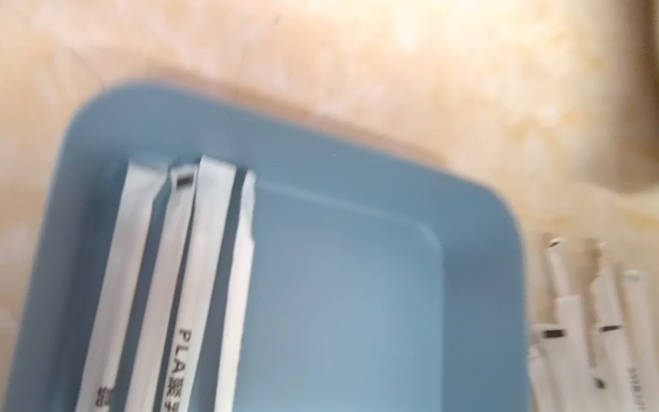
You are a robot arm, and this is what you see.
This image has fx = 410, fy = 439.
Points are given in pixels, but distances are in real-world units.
The distance of the point at (x=8, y=236) from the point at (x=3, y=137) is about 3 cm.
The vector from the point at (x=283, y=375) to the point at (x=390, y=140) has a length of 12 cm.
Judging by eye, the point at (x=283, y=375) is 16 cm from the camera.
The additional distance from the camera to the point at (x=548, y=61), beyond the point at (x=8, y=236), is 18 cm.
